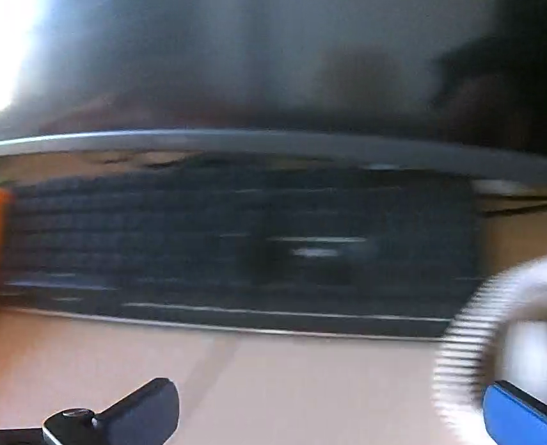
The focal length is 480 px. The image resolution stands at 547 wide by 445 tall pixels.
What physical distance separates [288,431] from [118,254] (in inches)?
6.64

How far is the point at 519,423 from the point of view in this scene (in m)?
0.101

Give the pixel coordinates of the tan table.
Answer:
(302, 409)

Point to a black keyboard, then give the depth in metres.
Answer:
[238,249], 0.300 metres

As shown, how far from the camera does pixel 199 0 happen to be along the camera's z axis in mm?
275

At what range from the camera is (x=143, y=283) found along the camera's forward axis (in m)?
0.300

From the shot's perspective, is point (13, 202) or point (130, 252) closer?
point (130, 252)

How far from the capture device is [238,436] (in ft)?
0.753

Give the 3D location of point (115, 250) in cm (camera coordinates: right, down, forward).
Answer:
(-11.1, 1.8, 32.1)

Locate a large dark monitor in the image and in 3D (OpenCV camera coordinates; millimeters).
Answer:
[302,6], at (14, -123, 251)

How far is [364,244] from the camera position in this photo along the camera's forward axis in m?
0.284

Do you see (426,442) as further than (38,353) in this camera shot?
No

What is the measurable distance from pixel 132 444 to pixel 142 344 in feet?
0.654

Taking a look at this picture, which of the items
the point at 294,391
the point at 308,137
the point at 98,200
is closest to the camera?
the point at 294,391

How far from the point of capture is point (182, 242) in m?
0.312

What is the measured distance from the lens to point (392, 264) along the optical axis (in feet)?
0.890

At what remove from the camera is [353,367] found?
0.839 ft

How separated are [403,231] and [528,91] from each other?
0.371 feet

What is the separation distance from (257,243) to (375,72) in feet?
0.414

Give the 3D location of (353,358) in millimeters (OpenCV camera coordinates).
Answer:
(45, 77, 260)
